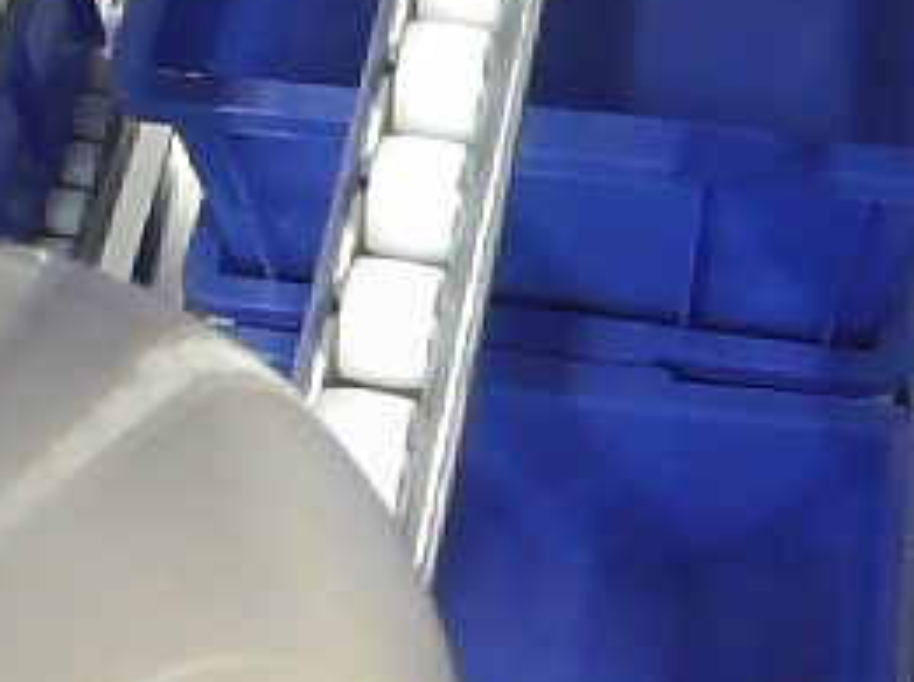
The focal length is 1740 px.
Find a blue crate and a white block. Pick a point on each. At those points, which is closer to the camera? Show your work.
Blue crate: pixel (719, 183), depth ≈ 67.9 cm
White block: pixel (414, 183), depth ≈ 42.4 cm
Compare the depths: 42.4 < 67.9
Answer: white block
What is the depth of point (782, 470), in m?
0.827
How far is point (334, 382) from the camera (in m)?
0.413
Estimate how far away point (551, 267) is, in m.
0.761
